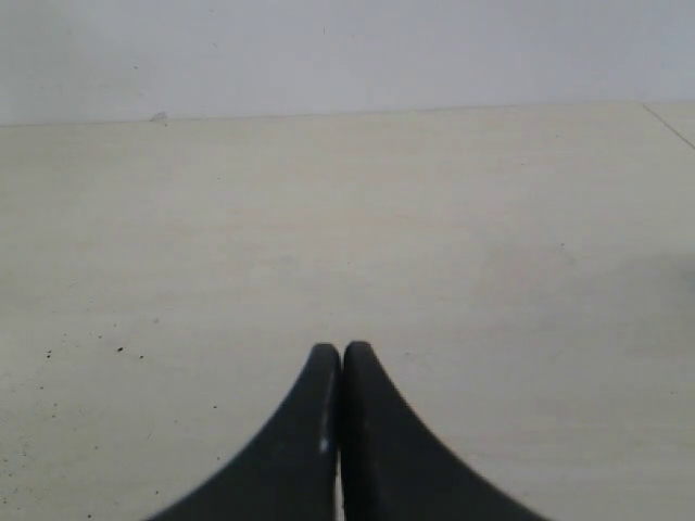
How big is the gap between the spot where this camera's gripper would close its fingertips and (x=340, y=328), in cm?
24.2

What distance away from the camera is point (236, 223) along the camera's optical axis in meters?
0.475

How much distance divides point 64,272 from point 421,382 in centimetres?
29.7

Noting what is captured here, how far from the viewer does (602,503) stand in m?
0.257

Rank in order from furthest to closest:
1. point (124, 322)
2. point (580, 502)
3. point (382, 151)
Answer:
point (382, 151) → point (124, 322) → point (580, 502)

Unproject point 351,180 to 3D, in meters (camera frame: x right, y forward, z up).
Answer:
(0.006, 0.526, 0.056)

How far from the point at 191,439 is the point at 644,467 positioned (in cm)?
23.6

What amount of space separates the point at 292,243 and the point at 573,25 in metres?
0.405

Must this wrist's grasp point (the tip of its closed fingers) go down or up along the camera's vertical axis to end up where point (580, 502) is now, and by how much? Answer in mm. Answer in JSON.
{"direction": "down", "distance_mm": 94}

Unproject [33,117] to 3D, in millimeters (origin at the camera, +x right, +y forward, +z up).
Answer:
(-388, 670, 148)

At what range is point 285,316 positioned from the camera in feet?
1.223

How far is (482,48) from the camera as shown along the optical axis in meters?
0.609

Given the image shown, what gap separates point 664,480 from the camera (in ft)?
0.869

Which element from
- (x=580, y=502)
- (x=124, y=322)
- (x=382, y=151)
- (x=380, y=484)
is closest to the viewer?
(x=380, y=484)

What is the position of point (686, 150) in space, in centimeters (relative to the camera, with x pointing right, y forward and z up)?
(34.4, 54.5, 8.8)

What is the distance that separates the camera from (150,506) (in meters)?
0.266

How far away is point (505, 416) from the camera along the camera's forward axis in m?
0.299

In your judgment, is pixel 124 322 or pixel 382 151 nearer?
pixel 124 322

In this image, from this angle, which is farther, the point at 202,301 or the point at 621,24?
the point at 621,24

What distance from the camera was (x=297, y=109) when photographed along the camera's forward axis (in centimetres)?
65.8

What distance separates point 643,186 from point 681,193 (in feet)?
0.100

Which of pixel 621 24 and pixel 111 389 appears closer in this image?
pixel 111 389

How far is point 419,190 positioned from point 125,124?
0.392 meters

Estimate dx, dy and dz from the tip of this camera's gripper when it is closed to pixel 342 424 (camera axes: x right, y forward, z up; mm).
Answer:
(0, -20, -3)

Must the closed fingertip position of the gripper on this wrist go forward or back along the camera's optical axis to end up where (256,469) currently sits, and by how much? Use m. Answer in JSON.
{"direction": "back", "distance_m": 0.050}

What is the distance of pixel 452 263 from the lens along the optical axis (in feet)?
1.353

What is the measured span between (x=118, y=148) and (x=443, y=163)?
0.364 m
